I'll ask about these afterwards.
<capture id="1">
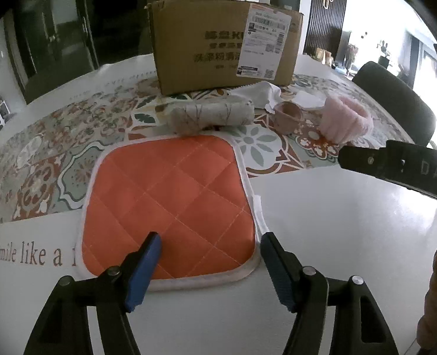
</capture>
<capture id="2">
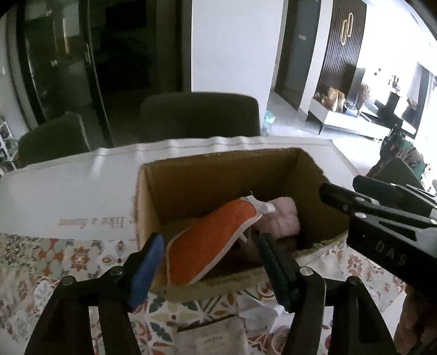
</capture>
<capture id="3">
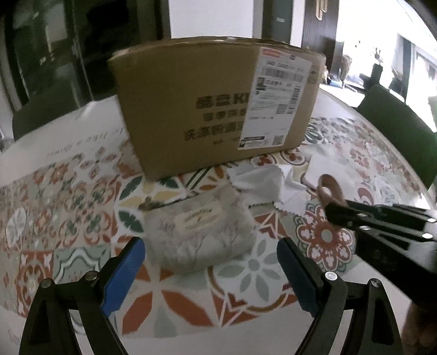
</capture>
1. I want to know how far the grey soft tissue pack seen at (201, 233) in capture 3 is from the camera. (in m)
About 0.146 metres.
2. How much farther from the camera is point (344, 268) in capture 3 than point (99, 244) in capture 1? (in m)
0.030 metres.
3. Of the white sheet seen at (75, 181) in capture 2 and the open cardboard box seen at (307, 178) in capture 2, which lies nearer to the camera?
The open cardboard box.
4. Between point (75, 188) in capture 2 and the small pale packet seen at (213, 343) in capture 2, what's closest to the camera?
The small pale packet seen at (213, 343) in capture 2.
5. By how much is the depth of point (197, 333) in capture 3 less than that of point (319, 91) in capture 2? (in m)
1.955 metres.
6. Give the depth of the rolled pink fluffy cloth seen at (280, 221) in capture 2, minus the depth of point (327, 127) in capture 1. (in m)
0.033 metres.
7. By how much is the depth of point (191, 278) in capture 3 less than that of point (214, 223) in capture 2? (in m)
0.059 metres.
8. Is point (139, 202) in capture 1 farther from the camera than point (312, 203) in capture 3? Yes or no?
No.
